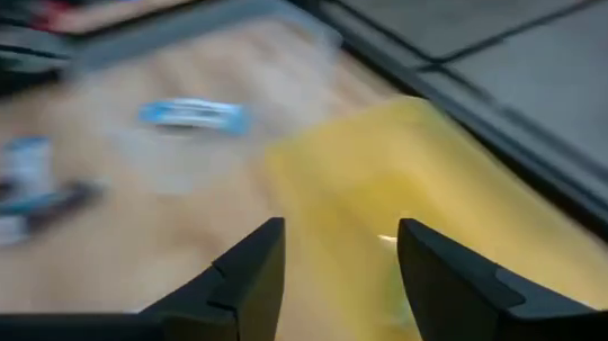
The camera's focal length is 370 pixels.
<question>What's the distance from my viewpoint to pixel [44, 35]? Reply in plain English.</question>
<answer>42.6 cm from the camera.</answer>
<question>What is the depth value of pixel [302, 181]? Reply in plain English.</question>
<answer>27.6 cm or so.</answer>
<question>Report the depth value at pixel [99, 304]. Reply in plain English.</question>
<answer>Approximately 24.8 cm.</answer>
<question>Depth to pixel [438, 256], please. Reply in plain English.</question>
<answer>The depth is 8.0 cm.</answer>
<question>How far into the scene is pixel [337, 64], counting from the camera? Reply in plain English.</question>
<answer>About 41.9 cm.</answer>
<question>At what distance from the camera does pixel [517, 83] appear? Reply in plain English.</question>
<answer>Depth: 171.1 cm.</answer>
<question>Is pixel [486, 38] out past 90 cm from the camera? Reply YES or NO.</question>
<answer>YES</answer>
